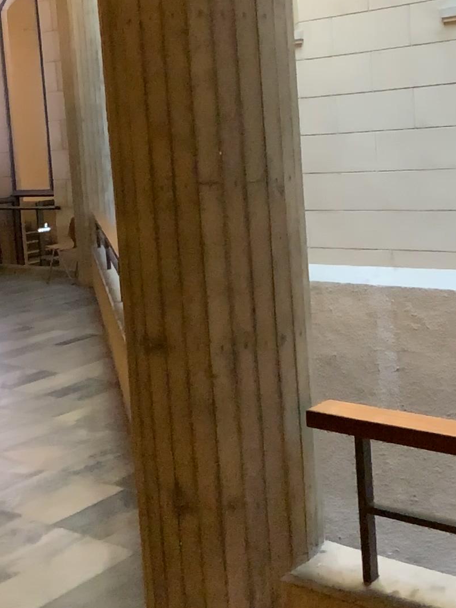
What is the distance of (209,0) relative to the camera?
2.24 meters

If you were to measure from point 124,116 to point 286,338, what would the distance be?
74 centimetres

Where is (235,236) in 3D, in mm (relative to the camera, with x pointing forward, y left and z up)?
(2352, -19, 176)

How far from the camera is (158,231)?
2.39m

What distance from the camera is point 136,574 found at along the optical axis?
3.45 metres

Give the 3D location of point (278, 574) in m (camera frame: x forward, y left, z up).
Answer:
(2.58, -0.14, -0.73)

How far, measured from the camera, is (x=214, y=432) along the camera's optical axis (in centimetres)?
244

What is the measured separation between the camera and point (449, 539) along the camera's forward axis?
234 cm

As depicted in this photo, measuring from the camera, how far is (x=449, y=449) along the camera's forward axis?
7.36 feet

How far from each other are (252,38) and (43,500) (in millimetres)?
2743

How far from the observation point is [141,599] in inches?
109

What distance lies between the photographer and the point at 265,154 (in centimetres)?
234

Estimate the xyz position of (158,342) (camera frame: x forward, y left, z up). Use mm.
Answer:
(2454, 186, -102)

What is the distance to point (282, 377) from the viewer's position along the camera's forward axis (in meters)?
2.50
